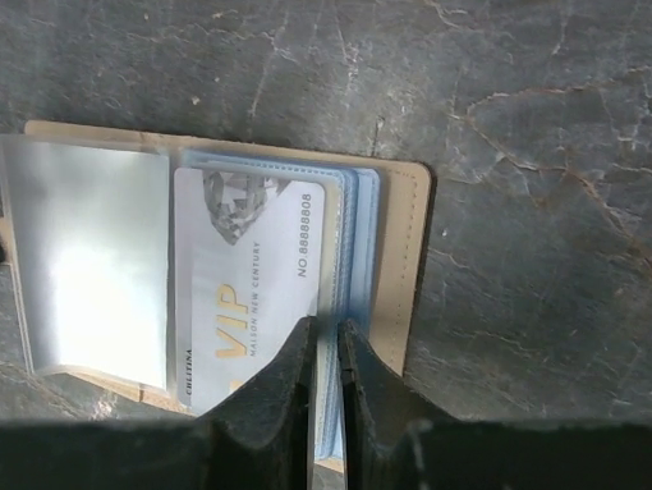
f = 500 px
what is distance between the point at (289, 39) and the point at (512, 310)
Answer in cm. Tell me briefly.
It's about 10.3 cm.

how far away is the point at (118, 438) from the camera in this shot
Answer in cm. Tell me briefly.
That's 3.3 cm.

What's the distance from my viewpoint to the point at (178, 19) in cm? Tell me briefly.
It's 16.9 cm away.

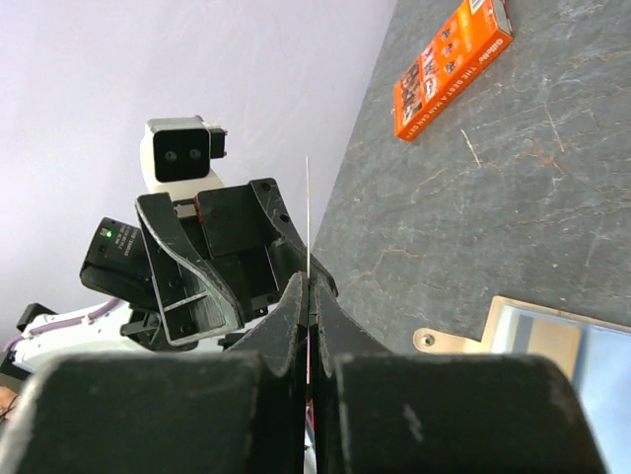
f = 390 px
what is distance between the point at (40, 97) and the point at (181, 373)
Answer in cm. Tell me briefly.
It's about 80.7 cm.

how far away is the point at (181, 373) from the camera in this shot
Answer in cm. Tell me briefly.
That's 3.3 cm.

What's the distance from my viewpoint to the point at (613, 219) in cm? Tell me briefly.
It's 25.0 cm away.

